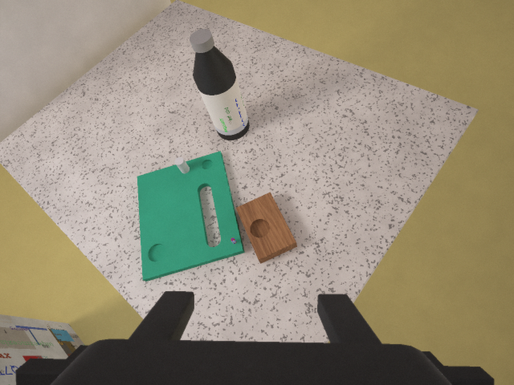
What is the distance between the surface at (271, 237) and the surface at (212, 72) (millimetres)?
241
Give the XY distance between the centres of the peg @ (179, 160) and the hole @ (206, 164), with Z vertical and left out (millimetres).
38
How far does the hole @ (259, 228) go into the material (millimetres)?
9
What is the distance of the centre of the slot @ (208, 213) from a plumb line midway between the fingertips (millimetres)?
209
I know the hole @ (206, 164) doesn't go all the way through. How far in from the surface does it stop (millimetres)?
5
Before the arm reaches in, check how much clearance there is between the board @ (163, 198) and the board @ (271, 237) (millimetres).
4
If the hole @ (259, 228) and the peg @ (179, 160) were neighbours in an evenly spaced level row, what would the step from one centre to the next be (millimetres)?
173
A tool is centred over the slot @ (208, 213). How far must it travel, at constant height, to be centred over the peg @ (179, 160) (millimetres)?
96
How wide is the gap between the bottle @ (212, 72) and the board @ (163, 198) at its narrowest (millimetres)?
30
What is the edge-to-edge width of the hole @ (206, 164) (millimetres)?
20
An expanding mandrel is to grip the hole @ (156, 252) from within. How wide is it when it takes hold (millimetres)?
27
